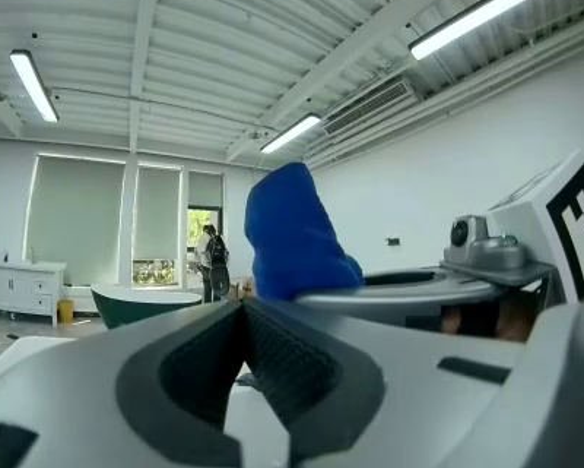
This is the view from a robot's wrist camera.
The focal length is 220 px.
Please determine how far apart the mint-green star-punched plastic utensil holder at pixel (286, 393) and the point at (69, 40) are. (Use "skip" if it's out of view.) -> skip
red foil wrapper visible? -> Nope
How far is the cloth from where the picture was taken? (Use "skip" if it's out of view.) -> 0.13 m
